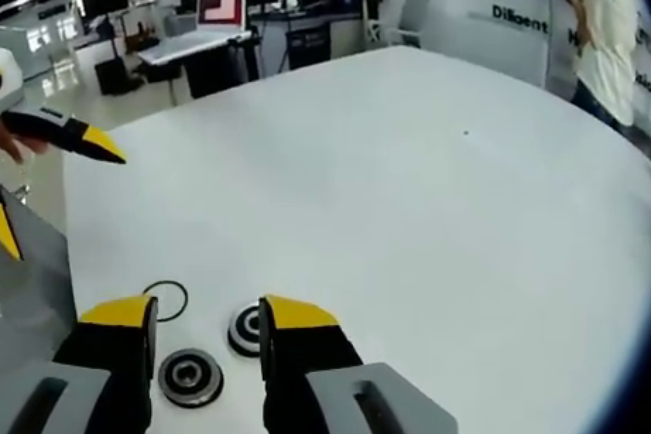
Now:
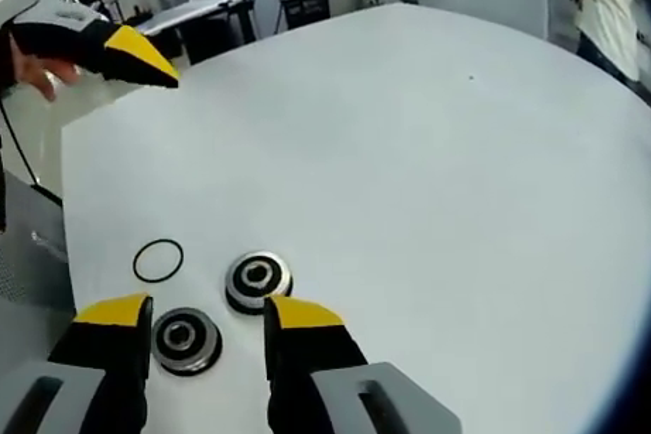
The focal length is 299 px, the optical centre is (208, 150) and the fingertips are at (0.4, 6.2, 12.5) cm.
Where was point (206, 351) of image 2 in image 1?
[210, 388]
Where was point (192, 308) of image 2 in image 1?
[197, 349]
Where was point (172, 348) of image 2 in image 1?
[179, 384]
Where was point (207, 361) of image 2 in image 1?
[210, 396]
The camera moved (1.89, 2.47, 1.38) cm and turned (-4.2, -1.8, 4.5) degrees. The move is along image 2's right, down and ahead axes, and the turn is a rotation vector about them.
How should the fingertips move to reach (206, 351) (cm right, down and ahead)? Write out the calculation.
Match in image 1: (210, 388)
Lens distortion: too large to triangulate
Estimated depth ~ 14.1 cm
Right of the camera ~ -0.1 cm
Down from the camera ~ 11.3 cm
Offset = (right, down, depth) - fingertips = (-0.1, 11.3, 14.1) - (0.4, 6.2, 12.5) = (-0.5, 5.1, 1.6) cm
Between the fingers? no
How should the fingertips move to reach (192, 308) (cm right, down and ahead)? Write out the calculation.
Match in image 1: (197, 349)
Lens distortion: too large to triangulate
Estimated depth ~ 16.7 cm
Right of the camera ~ -1.0 cm
Down from the camera ~ 9.8 cm
Offset = (right, down, depth) - fingertips = (-1.0, 9.8, 16.7) - (0.4, 6.2, 12.5) = (-1.4, 3.6, 4.2) cm
Between the fingers? no
